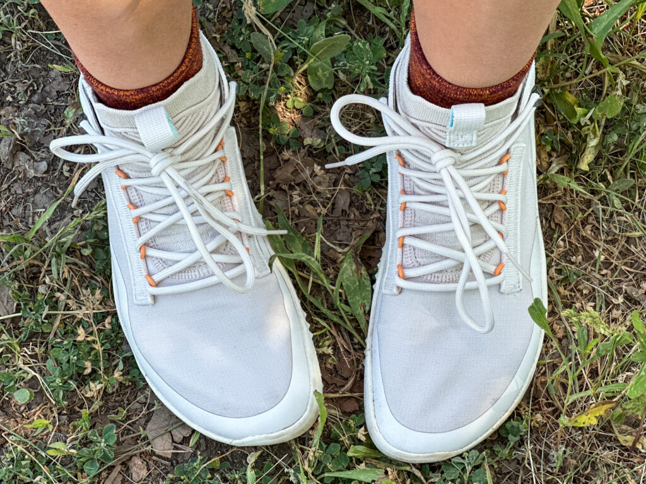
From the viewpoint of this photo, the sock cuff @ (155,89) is 468 millimetres away.
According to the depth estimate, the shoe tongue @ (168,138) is 474 millimetres from the camera.
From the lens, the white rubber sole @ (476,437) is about 535 millimetres away.
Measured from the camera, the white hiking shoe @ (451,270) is 527 millimetres away.
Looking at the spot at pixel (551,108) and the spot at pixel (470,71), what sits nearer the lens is the spot at pixel (470,71).
